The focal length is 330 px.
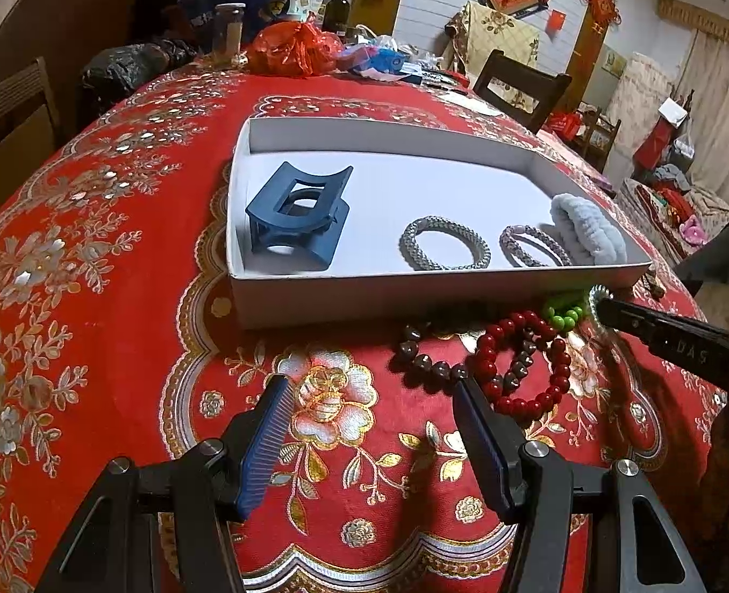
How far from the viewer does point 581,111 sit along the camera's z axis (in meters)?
2.398

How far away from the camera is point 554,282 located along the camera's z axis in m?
0.183

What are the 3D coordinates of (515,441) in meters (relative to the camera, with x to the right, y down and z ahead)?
(0.041, 0.040, 0.078)

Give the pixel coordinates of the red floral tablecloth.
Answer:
[79, 330]

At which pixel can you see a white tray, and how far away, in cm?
(321, 298), 14.3 cm

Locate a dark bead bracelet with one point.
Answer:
(424, 357)

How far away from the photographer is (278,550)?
0.288 feet

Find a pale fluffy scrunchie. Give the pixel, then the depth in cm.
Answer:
(588, 228), 23.0 cm

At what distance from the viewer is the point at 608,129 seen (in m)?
2.313

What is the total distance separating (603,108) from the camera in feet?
8.018

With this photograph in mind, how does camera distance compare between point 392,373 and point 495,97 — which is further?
point 495,97

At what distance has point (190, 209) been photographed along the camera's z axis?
8.17 inches

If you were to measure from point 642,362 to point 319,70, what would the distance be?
2.459ft

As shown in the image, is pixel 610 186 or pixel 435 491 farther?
pixel 610 186

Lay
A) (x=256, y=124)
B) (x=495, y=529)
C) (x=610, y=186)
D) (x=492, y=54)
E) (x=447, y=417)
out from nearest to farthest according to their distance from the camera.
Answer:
1. (x=495, y=529)
2. (x=447, y=417)
3. (x=256, y=124)
4. (x=492, y=54)
5. (x=610, y=186)

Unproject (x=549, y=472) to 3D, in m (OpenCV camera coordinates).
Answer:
(0.045, 0.042, 0.063)

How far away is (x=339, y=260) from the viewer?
18.9 centimetres

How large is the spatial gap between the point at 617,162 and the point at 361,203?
3.644 meters

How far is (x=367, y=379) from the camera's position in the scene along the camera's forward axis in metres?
0.143

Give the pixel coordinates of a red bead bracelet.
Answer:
(524,368)

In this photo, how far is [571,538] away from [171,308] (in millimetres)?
224
